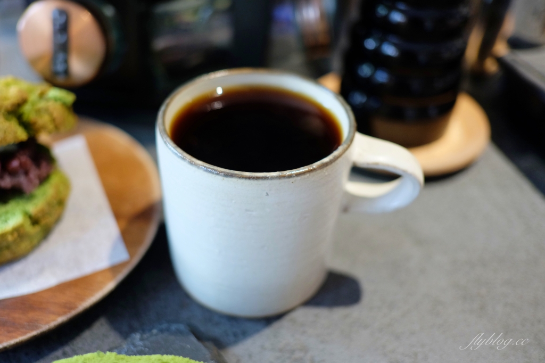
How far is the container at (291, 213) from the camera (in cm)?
20.0
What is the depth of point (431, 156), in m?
0.316
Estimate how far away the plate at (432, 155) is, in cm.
32.4
